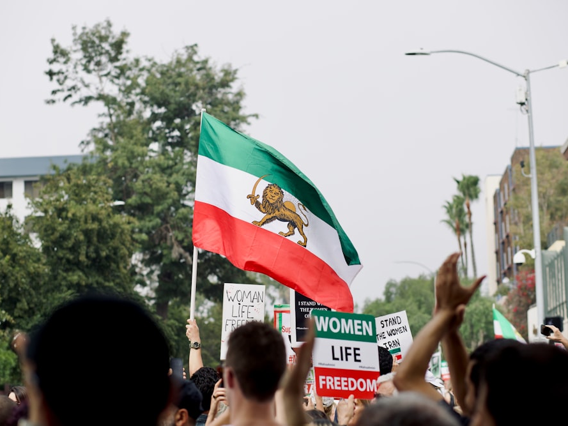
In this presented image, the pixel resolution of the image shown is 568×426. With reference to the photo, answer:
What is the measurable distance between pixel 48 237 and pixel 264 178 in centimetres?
2937

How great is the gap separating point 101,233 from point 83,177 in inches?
187

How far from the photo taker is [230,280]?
4477cm

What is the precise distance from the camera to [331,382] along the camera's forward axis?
646cm

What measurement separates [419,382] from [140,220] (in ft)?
138

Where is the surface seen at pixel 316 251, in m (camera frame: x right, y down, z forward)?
(0.37, 0.44, 10.88)

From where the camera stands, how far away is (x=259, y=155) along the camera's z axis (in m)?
11.2

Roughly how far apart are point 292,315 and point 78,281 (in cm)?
2954

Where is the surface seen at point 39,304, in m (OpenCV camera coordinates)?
(-9.41, 3.55, 36.83)

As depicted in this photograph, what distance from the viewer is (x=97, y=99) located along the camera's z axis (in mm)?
46517

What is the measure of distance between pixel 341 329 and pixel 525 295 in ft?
172

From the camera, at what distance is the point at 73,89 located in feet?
153

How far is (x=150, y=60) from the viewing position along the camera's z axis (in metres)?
47.1

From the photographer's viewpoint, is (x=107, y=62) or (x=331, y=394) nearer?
(x=331, y=394)

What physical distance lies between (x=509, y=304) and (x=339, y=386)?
56.3 meters

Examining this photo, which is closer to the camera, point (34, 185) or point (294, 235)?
point (294, 235)

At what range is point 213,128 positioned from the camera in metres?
11.4

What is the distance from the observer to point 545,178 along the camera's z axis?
202 feet

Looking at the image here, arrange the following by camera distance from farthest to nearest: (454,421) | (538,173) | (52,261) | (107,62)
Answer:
(538,173), (107,62), (52,261), (454,421)

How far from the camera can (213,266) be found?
147 ft

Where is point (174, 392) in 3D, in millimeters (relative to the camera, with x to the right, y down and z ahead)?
(-285, 465, 2477)

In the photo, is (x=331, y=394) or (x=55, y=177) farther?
(x=55, y=177)

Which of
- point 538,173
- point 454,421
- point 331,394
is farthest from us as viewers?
point 538,173
